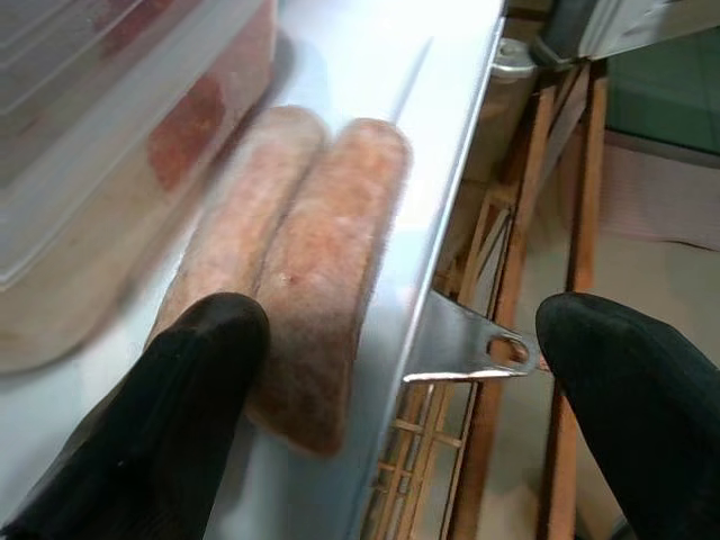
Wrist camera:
Quick one: the spot at pixel column 394, row 96 or the spot at pixel column 142, row 125, which is farther out from the camera? Answer: The spot at pixel column 394, row 96
How far would I have to move to get from the spot at pixel column 394, row 96 to the spot at pixel column 38, row 231 in a straight line? I need it in inches. Roughly is fine. Answer: 6 inches
Which of these two is further from the camera: the spot at pixel column 504, row 312, the spot at pixel column 38, row 231? Answer: The spot at pixel column 504, row 312
